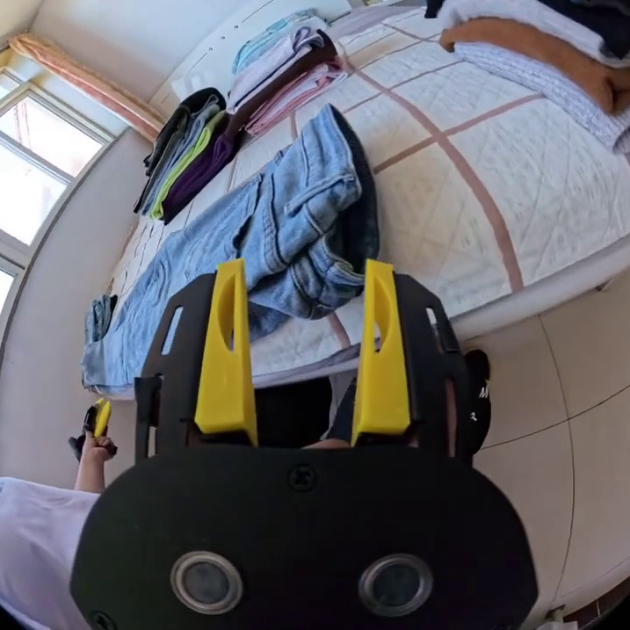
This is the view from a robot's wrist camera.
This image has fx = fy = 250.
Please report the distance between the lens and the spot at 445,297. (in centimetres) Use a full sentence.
The z-distance from the camera to the spot at 445,297 is 23.8 cm.
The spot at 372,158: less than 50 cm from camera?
Yes.
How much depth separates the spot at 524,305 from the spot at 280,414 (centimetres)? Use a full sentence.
Along the optical axis, the spot at 280,414 is offset behind the spot at 524,305 by 24.5 cm.
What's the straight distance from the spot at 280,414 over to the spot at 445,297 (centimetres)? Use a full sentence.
The distance separating the spot at 280,414 and the spot at 445,297 is roughly 38.8 cm.
